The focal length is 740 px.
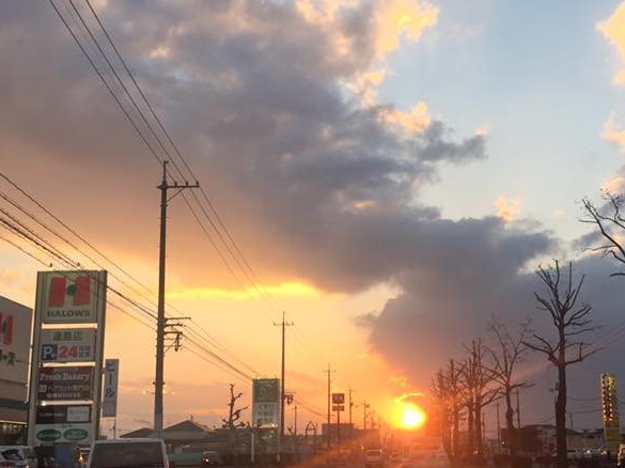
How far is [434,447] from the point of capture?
29.0 metres

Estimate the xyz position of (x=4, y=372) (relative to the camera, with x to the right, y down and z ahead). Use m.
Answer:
(-24.91, 11.31, 61.04)

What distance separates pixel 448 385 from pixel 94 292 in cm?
3290

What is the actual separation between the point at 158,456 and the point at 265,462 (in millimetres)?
58006

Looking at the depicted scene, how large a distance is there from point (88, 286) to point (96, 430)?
9842 mm

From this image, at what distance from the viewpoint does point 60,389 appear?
50827 mm

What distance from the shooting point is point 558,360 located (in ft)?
103

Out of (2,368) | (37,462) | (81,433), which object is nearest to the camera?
(37,462)

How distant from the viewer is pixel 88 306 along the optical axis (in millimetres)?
52264

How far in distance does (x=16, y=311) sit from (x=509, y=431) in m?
41.2

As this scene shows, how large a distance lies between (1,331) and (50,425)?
43.1 feet

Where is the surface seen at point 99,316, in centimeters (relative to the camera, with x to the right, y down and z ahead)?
(-1471, 581, 5206)

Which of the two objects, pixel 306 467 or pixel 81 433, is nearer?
pixel 81 433

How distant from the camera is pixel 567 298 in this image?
106 ft

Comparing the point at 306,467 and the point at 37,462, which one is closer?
the point at 37,462

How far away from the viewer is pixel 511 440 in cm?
4506

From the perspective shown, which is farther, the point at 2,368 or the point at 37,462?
the point at 2,368

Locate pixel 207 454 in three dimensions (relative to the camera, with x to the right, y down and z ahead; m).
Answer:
(-10.55, 22.33, 74.03)

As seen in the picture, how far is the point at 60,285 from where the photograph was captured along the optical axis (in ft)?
175

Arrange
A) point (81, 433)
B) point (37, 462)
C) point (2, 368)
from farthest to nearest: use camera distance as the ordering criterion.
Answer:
point (2, 368), point (81, 433), point (37, 462)

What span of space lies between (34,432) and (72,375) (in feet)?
14.7

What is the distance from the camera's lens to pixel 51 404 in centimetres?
5086

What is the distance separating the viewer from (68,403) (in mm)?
50912
